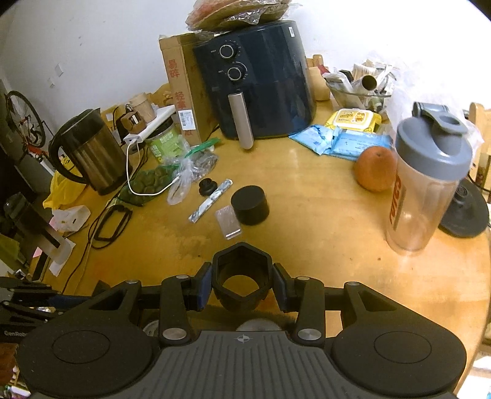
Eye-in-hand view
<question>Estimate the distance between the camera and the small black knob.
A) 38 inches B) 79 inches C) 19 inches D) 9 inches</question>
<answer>C)</answer>
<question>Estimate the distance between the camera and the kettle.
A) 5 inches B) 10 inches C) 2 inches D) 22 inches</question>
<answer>D)</answer>
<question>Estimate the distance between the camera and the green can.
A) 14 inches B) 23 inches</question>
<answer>B)</answer>
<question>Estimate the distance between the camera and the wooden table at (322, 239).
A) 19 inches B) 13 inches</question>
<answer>B)</answer>
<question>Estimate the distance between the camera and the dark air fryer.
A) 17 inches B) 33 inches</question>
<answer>A)</answer>
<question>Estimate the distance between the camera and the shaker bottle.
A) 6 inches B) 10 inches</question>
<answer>A)</answer>
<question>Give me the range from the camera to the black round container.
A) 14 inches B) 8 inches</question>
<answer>A)</answer>
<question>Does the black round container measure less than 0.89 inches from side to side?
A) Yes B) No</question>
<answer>B)</answer>
